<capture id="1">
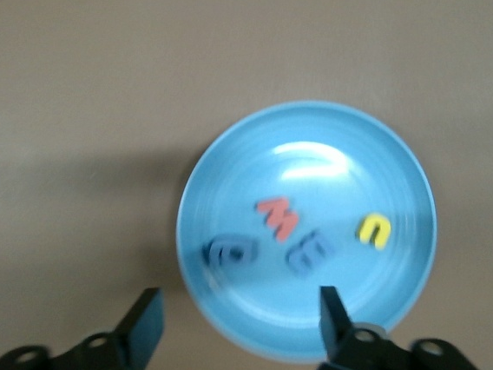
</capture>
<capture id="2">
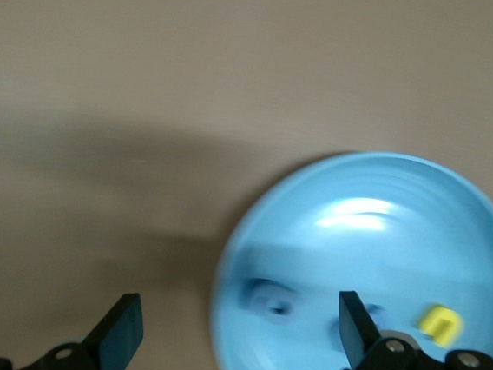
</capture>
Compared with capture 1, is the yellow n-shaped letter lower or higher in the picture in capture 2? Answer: lower
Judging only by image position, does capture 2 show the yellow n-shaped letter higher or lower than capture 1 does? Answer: lower
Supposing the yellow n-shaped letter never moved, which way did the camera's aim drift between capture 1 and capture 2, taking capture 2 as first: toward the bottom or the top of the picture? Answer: the bottom
